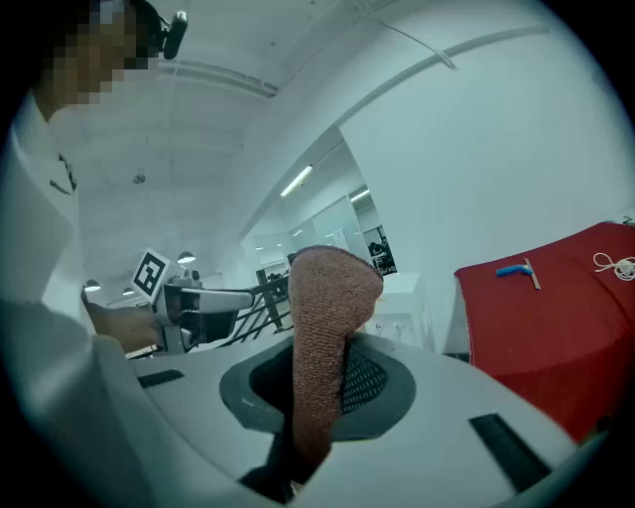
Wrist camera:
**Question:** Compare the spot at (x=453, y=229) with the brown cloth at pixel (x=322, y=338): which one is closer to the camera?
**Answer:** the brown cloth at pixel (x=322, y=338)

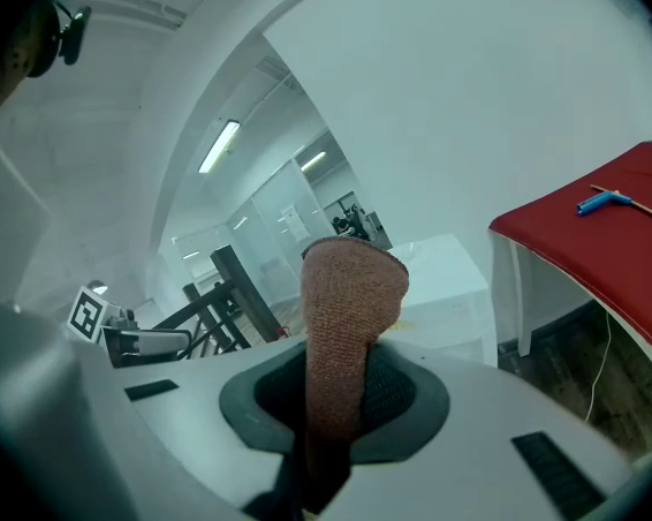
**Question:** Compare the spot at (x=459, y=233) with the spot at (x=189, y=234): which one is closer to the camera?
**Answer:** the spot at (x=459, y=233)

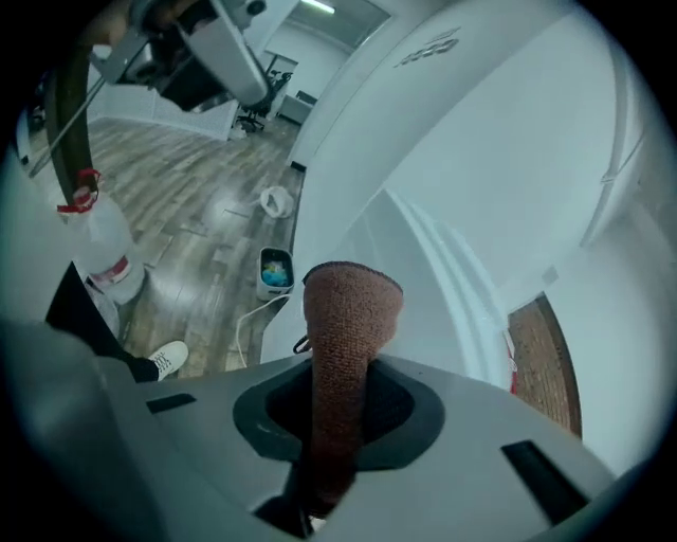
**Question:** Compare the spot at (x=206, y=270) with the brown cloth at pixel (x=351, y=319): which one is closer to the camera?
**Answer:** the brown cloth at pixel (x=351, y=319)

